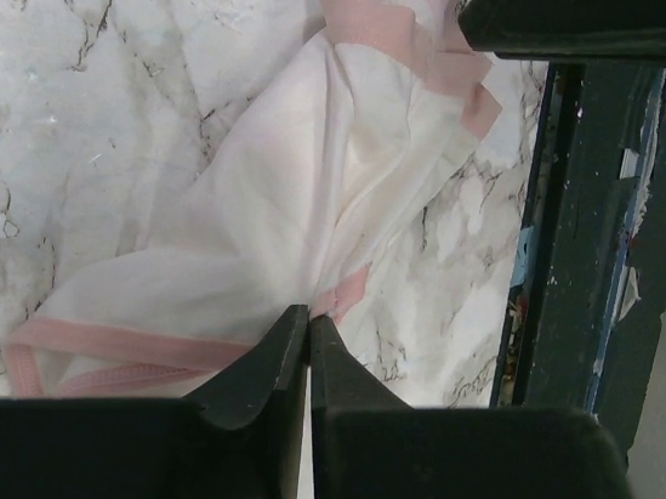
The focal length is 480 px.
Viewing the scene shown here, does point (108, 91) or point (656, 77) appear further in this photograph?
point (656, 77)

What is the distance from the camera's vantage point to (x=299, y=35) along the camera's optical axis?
0.545 ft

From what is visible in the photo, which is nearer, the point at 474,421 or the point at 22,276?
the point at 474,421

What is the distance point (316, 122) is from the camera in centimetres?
15.0

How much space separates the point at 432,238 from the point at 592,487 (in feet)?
0.608

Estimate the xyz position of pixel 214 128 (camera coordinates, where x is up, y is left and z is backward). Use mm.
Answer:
(40, 39, -158)

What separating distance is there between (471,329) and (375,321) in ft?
0.195

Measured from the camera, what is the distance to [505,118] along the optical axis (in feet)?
0.721

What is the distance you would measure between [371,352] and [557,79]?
162 millimetres

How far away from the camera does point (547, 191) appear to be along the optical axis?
0.255 m

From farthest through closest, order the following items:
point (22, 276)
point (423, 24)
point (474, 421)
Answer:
1. point (423, 24)
2. point (22, 276)
3. point (474, 421)

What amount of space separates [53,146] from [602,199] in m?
0.266

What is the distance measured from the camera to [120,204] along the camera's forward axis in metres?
0.148

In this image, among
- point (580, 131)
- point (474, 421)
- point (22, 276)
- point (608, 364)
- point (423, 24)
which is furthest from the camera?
point (608, 364)

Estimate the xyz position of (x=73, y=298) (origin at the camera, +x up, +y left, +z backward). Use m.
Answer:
(-0.015, 0.078, -0.140)

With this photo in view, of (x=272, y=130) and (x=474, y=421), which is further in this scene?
(x=272, y=130)

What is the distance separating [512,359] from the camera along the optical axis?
267 mm

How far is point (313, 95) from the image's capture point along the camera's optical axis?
149 mm

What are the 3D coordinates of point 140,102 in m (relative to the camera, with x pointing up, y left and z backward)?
(0.045, 0.059, -0.146)

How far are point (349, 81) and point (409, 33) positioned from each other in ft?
0.085

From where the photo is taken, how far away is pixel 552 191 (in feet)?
0.840

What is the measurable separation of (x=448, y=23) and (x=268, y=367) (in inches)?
5.56

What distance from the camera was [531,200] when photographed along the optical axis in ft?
0.802
